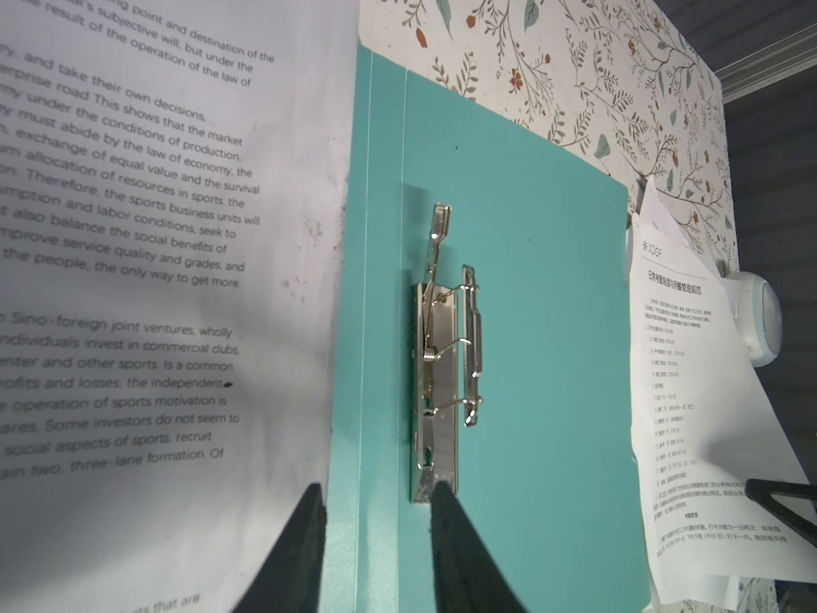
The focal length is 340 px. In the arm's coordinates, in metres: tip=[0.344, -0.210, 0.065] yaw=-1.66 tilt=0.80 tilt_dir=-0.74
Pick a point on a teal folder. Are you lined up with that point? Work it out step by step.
Teal folder: at (547, 494)
Going straight down, the gripper lands at: (313, 467)
Gap right in the image ≈ 0.157 m
Gap up in the image ≈ -0.040 m
Image right, in the arm's axes = (cos(yaw), sin(yaw)) = (cos(-1.66), sin(-1.66)) = (-0.089, -0.996)
Image up, in the arm's axes = (-sin(yaw), cos(yaw)) = (0.996, -0.089)
Move = gap right × image right + gap up × image up = 0.157 × (-0.089, -0.996) + (-0.040) × (0.996, -0.089) = (-0.054, -0.153) m
Target = tip + move = (0.344, -0.210) + (-0.054, -0.153) = (0.290, -0.363) m
Length of the move = √((-0.054)² + (-0.153)²) = 0.162 m
Lined up (within 0.02 m)? 0.162 ≥ 0.02, so no
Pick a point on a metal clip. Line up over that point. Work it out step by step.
Metal clip: at (438, 358)
Going straight down, the gripper lands at: (313, 467)
Gap right in the image ≈ 0.062 m
Gap up in the image ≈ 0.038 m
Image right, in the arm's axes = (cos(yaw), sin(yaw)) = (cos(-1.66), sin(-1.66)) = (-0.089, -0.996)
Image up, in the arm's axes = (-sin(yaw), cos(yaw)) = (0.996, -0.089)
Move = gap right × image right + gap up × image up = 0.062 × (-0.089, -0.996) + 0.038 × (0.996, -0.089) = (0.032, -0.065) m
Target = tip + move = (0.344, -0.210) + (0.032, -0.065) = (0.376, -0.275) m
Length of the move = √(0.032² + (-0.065)²) = 0.072 m
Lined up to begin with (within 0.02 m)? 0.072 ≥ 0.02, so no
